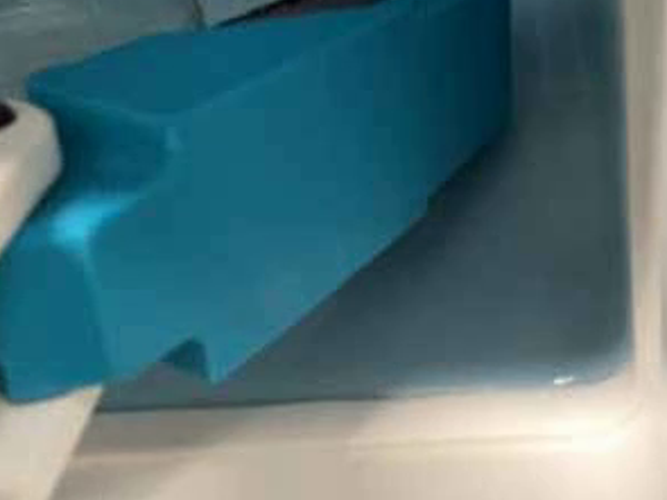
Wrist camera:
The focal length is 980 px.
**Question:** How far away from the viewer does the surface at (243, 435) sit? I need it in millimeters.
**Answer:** Estimated at 143 millimeters.

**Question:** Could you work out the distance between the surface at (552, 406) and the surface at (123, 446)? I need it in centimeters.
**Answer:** Straight line: 6.0 centimeters.

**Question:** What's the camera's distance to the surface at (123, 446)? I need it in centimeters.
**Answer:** 14.7 centimeters, roughly.

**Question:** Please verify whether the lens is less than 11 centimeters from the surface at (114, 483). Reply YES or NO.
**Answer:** NO.

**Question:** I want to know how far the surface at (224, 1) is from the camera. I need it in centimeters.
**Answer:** Depth: 19.1 centimeters.

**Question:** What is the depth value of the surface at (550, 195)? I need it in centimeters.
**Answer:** The surface at (550, 195) sits about 14.9 centimeters away.

